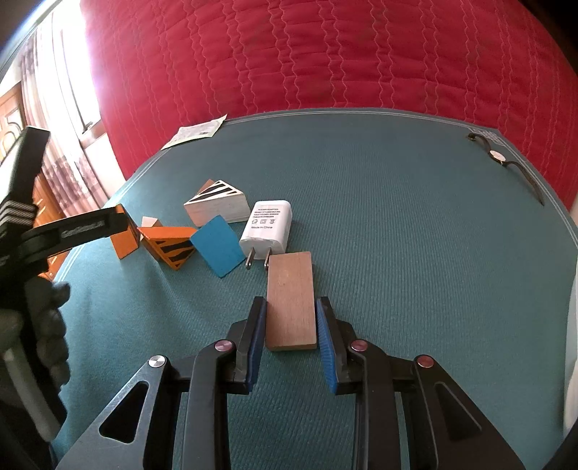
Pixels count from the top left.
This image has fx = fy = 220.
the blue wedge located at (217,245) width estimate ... 1.2 in.
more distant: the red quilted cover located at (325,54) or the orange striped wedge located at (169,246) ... The red quilted cover.
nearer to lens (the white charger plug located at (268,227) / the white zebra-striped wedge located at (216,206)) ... The white charger plug.
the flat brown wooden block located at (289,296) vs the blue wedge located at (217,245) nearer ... The flat brown wooden block.
